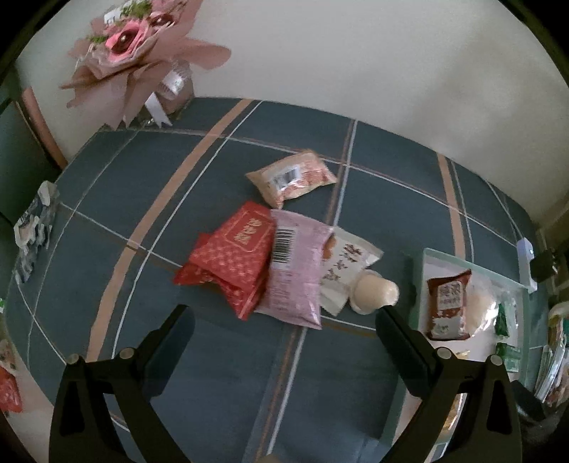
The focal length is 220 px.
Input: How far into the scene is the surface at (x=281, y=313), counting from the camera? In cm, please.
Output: 19.4 centimeters
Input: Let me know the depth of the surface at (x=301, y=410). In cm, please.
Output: 16.7 centimeters
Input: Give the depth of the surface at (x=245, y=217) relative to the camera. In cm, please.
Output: 22.8 centimeters
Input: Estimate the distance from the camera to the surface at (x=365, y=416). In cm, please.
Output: 16.1 centimeters
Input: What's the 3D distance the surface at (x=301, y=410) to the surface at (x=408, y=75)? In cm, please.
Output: 51.9 centimeters
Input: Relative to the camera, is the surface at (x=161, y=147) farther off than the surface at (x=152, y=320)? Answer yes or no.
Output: yes
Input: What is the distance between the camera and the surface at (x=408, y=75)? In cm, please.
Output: 25.7 centimeters
